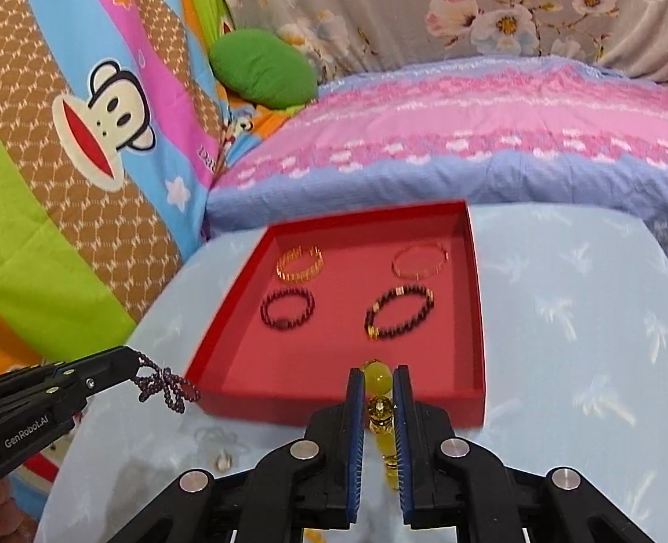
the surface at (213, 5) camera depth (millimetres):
839
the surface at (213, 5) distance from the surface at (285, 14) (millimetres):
249
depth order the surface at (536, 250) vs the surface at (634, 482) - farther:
surface at (536, 250)
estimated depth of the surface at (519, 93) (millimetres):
706
